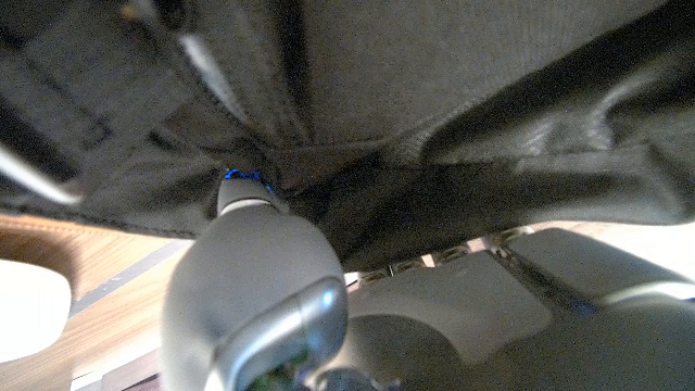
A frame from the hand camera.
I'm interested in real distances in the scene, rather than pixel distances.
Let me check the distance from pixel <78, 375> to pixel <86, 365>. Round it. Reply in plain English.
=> As the crow flies, pixel <78, 375> to pixel <86, 365> is 5 centimeters.
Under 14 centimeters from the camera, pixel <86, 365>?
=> nope
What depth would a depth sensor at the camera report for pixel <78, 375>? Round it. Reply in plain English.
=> Pixel <78, 375> has a depth from the camera of 31 centimeters.
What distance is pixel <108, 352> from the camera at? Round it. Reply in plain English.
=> Along the camera's viewing axis, pixel <108, 352> is 28 centimeters out.
